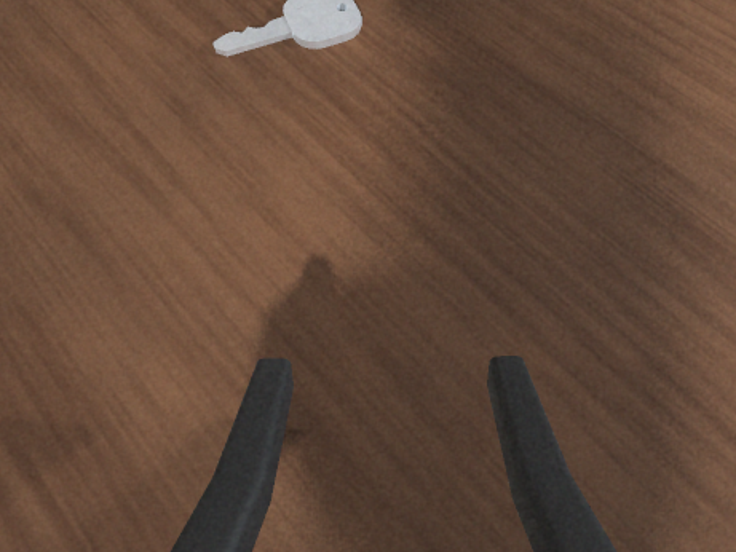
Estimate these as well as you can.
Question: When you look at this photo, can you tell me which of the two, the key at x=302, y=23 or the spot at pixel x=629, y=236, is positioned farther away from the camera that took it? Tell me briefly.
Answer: I'd go with the key at x=302, y=23.

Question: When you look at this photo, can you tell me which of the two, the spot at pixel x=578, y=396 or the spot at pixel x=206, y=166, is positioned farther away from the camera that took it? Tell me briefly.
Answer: I'd go with the spot at pixel x=206, y=166.

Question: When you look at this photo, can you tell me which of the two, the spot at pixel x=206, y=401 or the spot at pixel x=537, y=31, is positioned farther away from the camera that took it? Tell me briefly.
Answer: I'd go with the spot at pixel x=537, y=31.

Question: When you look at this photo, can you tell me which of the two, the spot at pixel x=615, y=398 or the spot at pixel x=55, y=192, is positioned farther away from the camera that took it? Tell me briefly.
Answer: I'd go with the spot at pixel x=55, y=192.

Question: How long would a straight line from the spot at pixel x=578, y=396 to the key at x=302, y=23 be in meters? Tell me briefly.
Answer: Roughly 0.151 m in a straight line.

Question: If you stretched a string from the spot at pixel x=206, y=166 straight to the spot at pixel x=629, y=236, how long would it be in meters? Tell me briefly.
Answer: 0.129 m or so.

